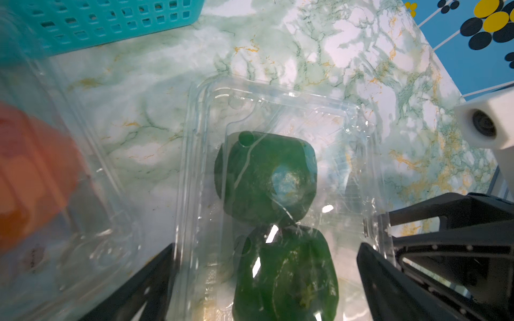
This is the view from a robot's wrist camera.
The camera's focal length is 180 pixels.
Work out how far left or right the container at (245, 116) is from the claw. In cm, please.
Left by 2.0cm
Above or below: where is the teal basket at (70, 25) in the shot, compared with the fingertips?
Above
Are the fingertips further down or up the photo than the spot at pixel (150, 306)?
Up
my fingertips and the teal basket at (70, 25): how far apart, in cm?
~17.7cm
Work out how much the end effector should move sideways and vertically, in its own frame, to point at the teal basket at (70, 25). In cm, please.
Left by 12.4cm, up by 10.3cm
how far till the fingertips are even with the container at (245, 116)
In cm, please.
~11.0cm
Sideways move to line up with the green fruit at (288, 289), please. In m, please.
Right by 0.012m
